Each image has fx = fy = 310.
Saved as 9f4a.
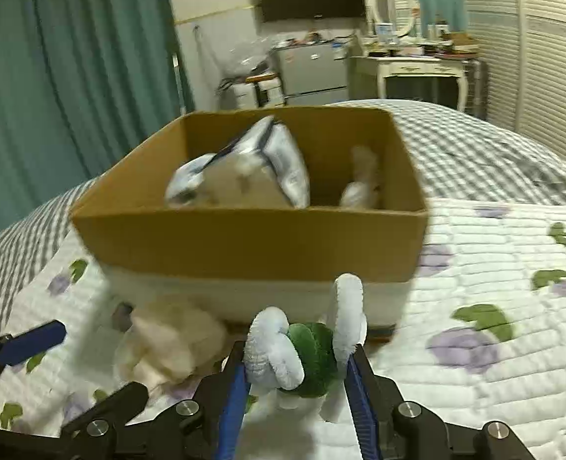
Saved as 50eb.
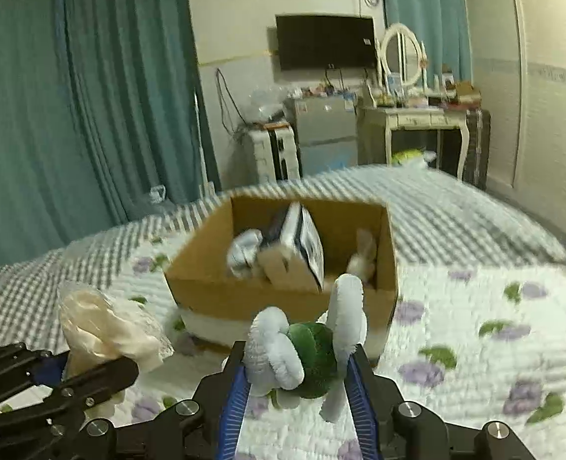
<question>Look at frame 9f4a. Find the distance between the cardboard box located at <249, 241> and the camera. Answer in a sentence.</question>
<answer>The depth of the cardboard box located at <249, 241> is 14.8 cm.</answer>
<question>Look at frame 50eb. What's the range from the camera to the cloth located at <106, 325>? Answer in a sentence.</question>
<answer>The cloth located at <106, 325> is at a depth of 13.8 cm.</answer>
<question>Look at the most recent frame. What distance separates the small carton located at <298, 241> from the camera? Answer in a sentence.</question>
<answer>Along the camera's viewing axis, the small carton located at <298, 241> is 32.0 cm out.</answer>
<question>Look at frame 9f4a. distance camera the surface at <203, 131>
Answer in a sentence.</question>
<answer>The camera is separated from the surface at <203, 131> by 30.4 cm.</answer>
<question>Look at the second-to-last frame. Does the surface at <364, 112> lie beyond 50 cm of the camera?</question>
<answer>no</answer>
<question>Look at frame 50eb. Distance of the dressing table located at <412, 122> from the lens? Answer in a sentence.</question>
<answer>Measured from the camera, the dressing table located at <412, 122> is 185.7 cm away.</answer>
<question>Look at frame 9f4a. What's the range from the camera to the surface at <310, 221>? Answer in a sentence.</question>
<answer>The distance from the camera to the surface at <310, 221> comes out to 13.7 cm.</answer>
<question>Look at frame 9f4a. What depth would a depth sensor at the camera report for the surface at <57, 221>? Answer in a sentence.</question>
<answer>The distance from the camera to the surface at <57, 221> comes out to 39.2 cm.</answer>
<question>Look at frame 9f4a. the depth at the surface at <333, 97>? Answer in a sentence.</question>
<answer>The surface at <333, 97> has a depth from the camera of 173.3 cm.</answer>
